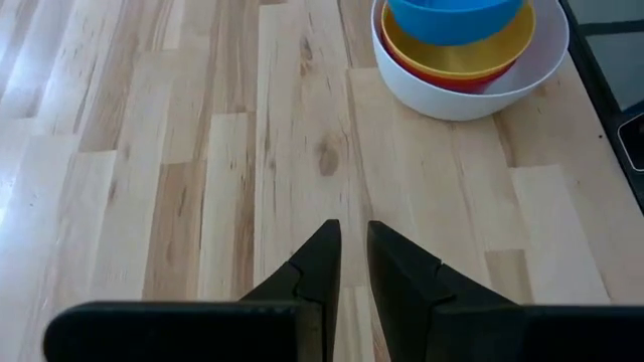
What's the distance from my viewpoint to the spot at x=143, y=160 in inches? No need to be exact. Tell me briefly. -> The spot at x=143, y=160 sits about 12 inches away.
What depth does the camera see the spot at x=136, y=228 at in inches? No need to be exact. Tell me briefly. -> The spot at x=136, y=228 sits about 11 inches away.
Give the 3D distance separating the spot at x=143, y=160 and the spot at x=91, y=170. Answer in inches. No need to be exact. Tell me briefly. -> Somewhere around 2 inches.
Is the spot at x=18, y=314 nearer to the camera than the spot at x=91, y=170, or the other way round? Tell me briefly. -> It looks like the spot at x=18, y=314 is nearer.
